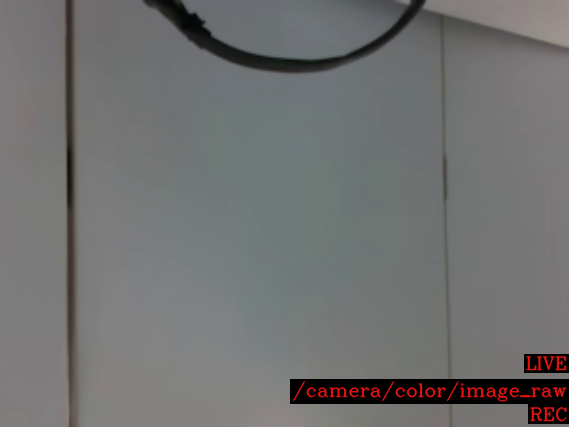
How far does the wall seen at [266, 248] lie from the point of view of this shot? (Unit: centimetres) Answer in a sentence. The distance from the camera to the wall seen at [266, 248] is 48.1 cm.
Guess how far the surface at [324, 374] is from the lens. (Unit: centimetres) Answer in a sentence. The z-distance from the camera to the surface at [324, 374] is 50.8 cm.
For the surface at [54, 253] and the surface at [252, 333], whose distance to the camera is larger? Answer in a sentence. Between the surface at [54, 253] and the surface at [252, 333], the more distant from the lens is the surface at [252, 333].
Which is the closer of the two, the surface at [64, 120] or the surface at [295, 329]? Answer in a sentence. Between the surface at [64, 120] and the surface at [295, 329], the one closer to the camera is the surface at [64, 120].
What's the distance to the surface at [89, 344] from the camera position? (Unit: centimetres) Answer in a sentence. From the lens, the surface at [89, 344] is about 40.2 cm away.
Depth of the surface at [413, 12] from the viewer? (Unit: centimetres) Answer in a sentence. Seen from the camera, the surface at [413, 12] lies at a depth of 57.3 cm.
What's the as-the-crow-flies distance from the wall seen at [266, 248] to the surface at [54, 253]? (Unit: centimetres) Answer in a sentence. Between the wall seen at [266, 248] and the surface at [54, 253], the distance is 17.5 cm.
